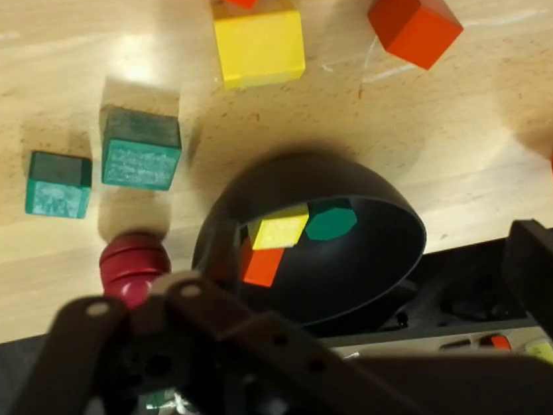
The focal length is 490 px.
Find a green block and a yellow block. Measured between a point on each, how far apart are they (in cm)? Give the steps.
Green block: at (59, 172), depth ≈ 29.0 cm
Yellow block: at (259, 31), depth ≈ 22.6 cm
Gap across the image ≈ 13.7 cm
Depth gap = 29.0 - 22.6 = 6.4 cm
Straight-line distance = sqrt(gap across the image^2 + depth gap^2) = sqrt(13.7^2 + 6.4^2) = 15.1 cm
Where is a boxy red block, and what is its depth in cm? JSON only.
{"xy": [418, 28], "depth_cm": 23.6}
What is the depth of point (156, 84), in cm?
26.9
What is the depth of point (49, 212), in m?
0.29
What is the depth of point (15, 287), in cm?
38.8
